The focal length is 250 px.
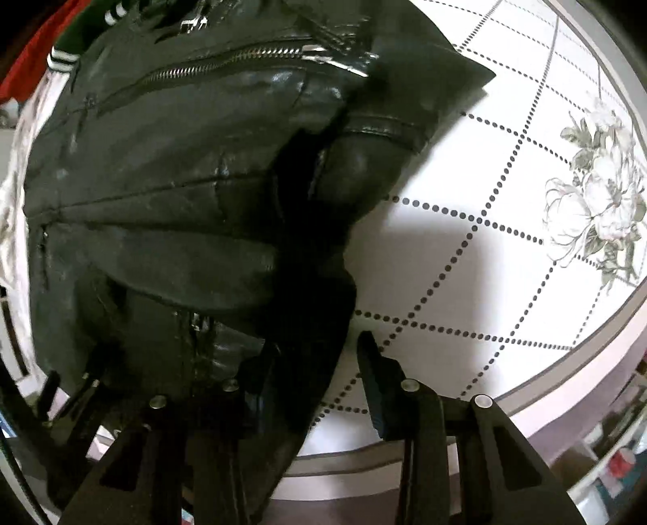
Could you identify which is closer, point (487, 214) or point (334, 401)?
point (487, 214)

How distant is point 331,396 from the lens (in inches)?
4.36

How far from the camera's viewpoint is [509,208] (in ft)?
0.252

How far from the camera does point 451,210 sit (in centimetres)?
8.3

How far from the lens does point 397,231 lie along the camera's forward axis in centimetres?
9.0

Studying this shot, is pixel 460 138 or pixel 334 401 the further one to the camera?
pixel 334 401

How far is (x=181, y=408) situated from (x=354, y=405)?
8.4cm

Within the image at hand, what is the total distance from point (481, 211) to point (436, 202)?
0.019 m

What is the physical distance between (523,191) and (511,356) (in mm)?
81

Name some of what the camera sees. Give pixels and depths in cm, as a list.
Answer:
- jacket (311, 306): 8.6 cm
- bedspread (485, 250): 8.4 cm

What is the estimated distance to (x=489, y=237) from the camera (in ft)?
0.270

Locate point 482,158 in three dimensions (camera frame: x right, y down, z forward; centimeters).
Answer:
(6.2, -4.5, 7.4)

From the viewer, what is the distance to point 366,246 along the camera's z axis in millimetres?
94

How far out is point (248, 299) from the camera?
0.085 metres

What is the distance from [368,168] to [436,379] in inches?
4.00

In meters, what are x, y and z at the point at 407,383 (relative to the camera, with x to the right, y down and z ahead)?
(0.026, 0.034, 0.068)

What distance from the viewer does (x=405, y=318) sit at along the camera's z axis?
3.94 inches
